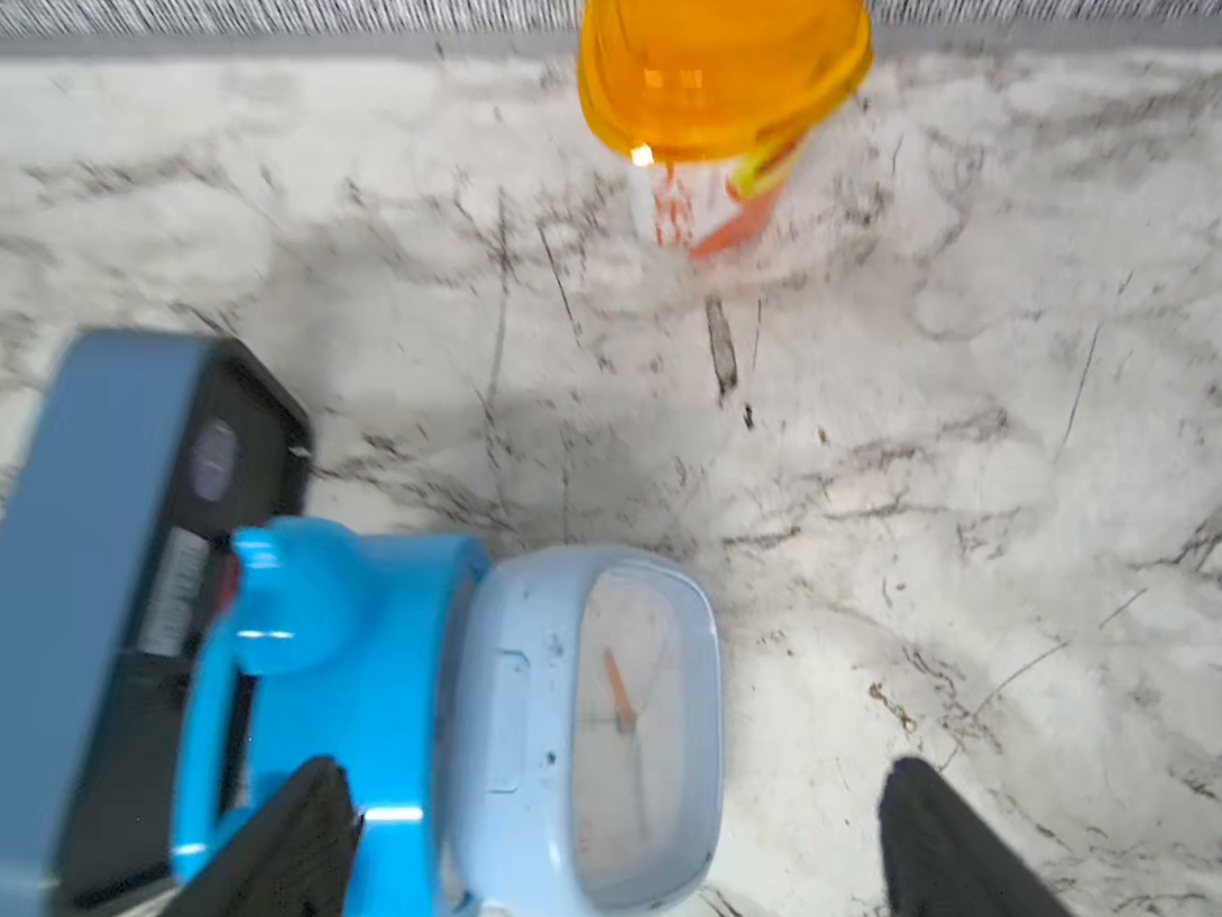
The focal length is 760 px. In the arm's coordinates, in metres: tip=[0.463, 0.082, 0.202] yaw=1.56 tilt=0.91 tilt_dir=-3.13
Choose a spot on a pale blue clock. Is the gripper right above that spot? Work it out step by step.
Pale blue clock: pixel (582, 718)
Spot straight below the gripper: (645, 791)
Offset right in the image ≈ -0.015 m
Offset up in the image ≈ 0.018 m
Image right, in the arm's axes = (cos(yaw), sin(yaw)) = (cos(1.56), sin(1.56)) = (0.011, 1.000)
Image up, in the arm's axes = (-sin(yaw), cos(yaw)) = (-1.000, 0.011)
Move = offset right · image right + offset up · image up = -0.015 · (0.011, 1.000) + 0.018 · (-1.000, 0.011) = (-0.018, -0.015) m
Goal = tip + move = (0.463, 0.082) + (-0.018, -0.015) = (0.445, 0.067) m
Distance to move = √((-0.018)² + (-0.015)²) = 0.023 m
Lined up (within 0.02 m)? 0.023 ≥ 0.02, so no
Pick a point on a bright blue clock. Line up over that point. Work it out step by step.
Bright blue clock: pixel (341, 649)
Spot straight below the gripper: (645, 791)
Offset right in the image ≈ -0.071 m
Offset up in the image ≈ 0.030 m
Image right, in the arm's axes = (cos(yaw), sin(yaw)) = (cos(1.56), sin(1.56)) = (0.011, 1.000)
Image up, in the arm's axes = (-sin(yaw), cos(yaw)) = (-1.000, 0.011)
Move = offset right · image right + offset up · image up = -0.071 · (0.011, 1.000) + 0.030 · (-1.000, 0.011) = (-0.031, -0.071) m
Goal = tip + move = (0.463, 0.082) + (-0.031, -0.071) = (0.432, 0.011) m
Distance to move = √((-0.031)² + (-0.071)²) = 0.077 m
Already lined up (within 0.02 m)? 0.077 ≥ 0.02, so no
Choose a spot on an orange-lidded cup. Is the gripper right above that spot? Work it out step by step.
Orange-lidded cup: pixel (719, 34)
Spot straight below the gripper: (645, 791)
Offset right in the image ≈ 0.026 m
Offset up in the image ≈ 0.204 m
Image right, in the arm's axes = (cos(yaw), sin(yaw)) = (cos(1.56), sin(1.56)) = (0.011, 1.000)
Image up, in the arm's axes = (-sin(yaw), cos(yaw)) = (-1.000, 0.011)
Move = offset right · image right + offset up · image up = 0.026 · (0.011, 1.000) + 0.204 · (-1.000, 0.011) = (-0.204, 0.028) m
Goal = tip + move = (0.463, 0.082) + (-0.204, 0.028) = (0.259, 0.110) m
Distance to move = √((-0.204)² + 0.028²) = 0.206 m
Lined up (within 0.02 m)? 0.206 ≥ 0.02, so no
